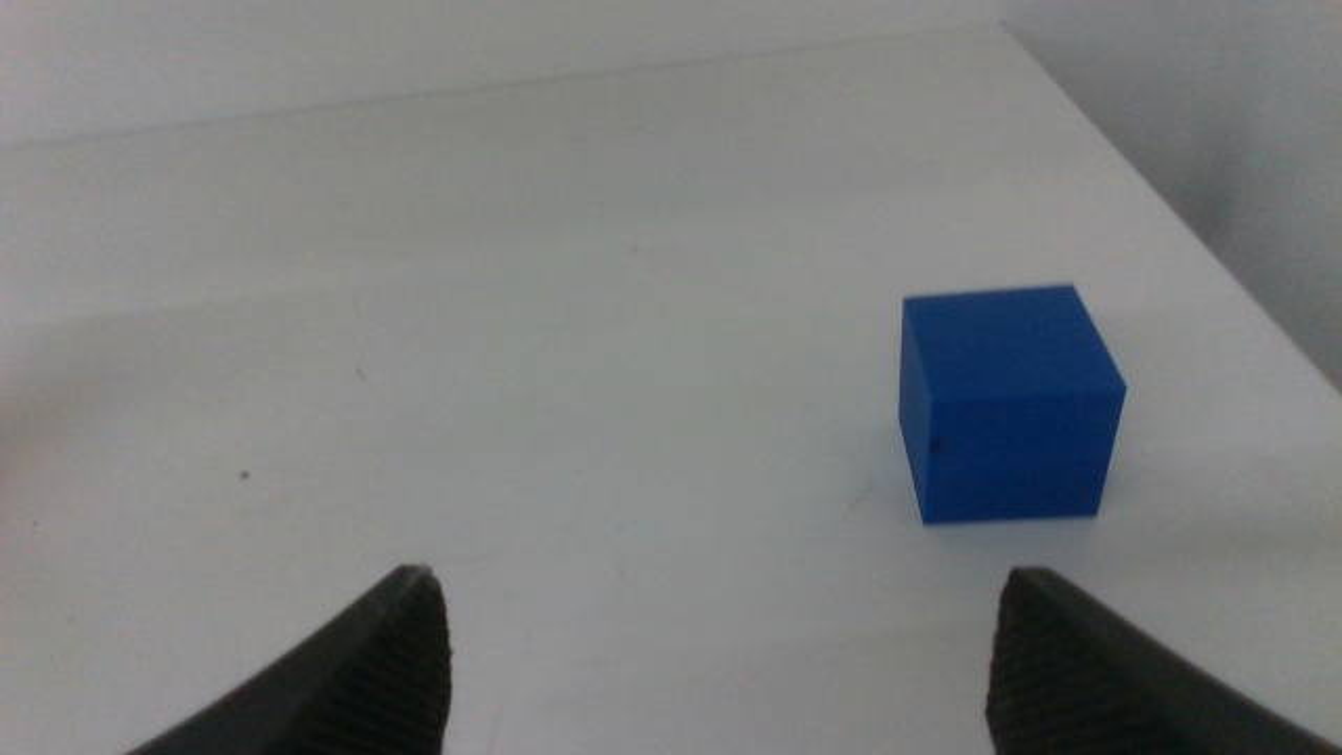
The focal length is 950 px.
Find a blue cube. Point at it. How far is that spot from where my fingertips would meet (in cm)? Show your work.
Where the fingertips would meet: at (724, 628), depth ≈ 11.9 cm
Blue cube: at (1009, 403), depth ≈ 25.7 cm
Ahead = object depth - fingertip depth = 25.7 - 11.9 = 13.8 cm
Right of the fingertips ≈ 8.5 cm
Down from the fingertips ≈ -2.4 cm
Straight-line distance = sqrt(ahead^2 + right^2 + down^2) = sqrt(13.8^2 + 8.5^2 + (-2.4)^2) = 16.4 cm
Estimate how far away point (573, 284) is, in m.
0.414
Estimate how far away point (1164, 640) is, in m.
0.250
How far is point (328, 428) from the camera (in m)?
0.356
